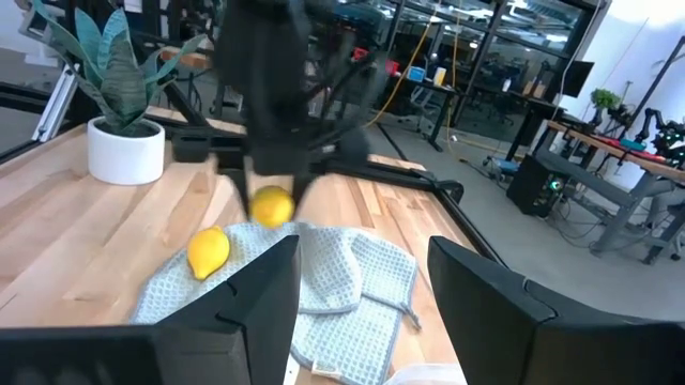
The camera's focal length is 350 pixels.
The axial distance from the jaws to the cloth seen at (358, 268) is 27.9 cm.
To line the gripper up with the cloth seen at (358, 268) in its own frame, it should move 1.1 cm right and 18.8 cm down.
